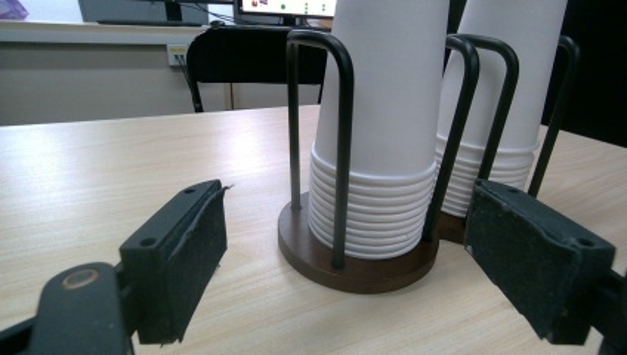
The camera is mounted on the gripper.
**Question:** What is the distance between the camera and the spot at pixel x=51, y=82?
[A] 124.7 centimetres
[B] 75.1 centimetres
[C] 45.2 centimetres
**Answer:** A

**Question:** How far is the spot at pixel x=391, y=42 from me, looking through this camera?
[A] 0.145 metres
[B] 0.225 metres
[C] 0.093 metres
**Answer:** A

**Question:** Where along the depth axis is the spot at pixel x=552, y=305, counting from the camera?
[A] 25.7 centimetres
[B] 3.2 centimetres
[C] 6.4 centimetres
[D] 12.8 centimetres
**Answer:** C

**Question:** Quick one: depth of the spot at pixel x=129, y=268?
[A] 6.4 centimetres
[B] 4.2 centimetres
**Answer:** A

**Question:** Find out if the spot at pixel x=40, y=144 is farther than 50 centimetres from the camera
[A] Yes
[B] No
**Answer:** B

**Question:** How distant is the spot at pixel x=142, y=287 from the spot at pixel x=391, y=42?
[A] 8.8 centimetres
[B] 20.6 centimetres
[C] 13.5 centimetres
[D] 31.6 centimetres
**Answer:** C

